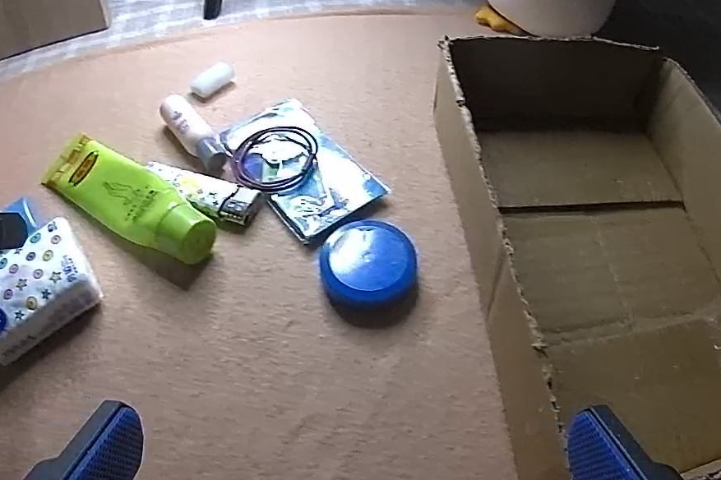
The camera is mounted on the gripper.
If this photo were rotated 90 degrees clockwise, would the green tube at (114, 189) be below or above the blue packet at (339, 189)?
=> Above
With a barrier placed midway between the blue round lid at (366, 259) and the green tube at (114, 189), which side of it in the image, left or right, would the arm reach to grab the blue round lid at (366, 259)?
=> Right
